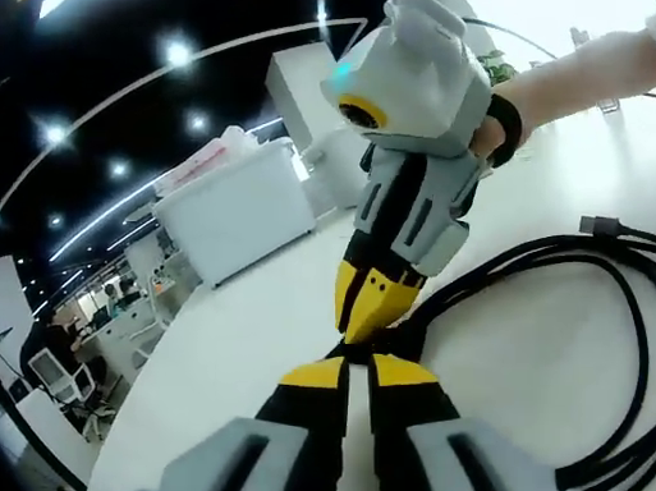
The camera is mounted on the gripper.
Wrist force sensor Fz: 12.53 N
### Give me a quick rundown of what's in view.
A hand-held gripper with yellow fingertips reaches in over a white tabletop, meeting a second pair of yellow-tipped fingers at the bottom of the frame. A black cable lies coiled on the right side of the table. Behind it is an office with a dark ceiling, bright lights and people at desks on the left.

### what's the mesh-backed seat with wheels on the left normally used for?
Sitting at a desk

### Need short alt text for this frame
Two yellow-tipped grippers meeting over a black cable

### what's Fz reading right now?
The wrist force sensor reads 12.53 N on Fz.

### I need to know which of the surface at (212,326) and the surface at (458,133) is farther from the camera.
The surface at (212,326).

